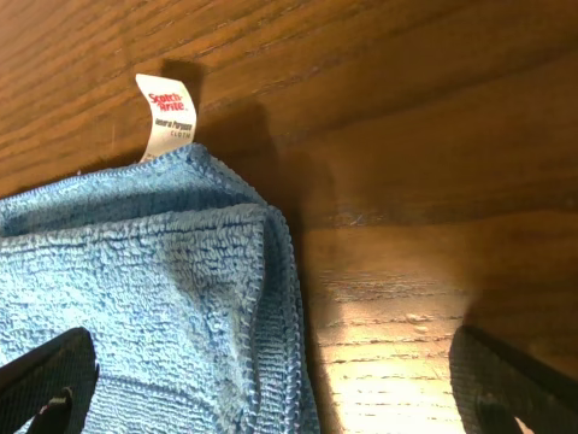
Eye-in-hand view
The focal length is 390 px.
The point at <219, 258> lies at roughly 10 centimetres from the camera.
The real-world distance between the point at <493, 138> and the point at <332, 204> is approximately 4 centimetres.
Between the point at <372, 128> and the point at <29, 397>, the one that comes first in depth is the point at <29, 397>.
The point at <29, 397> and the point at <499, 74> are 12 centimetres apart.
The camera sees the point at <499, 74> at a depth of 9 centimetres.
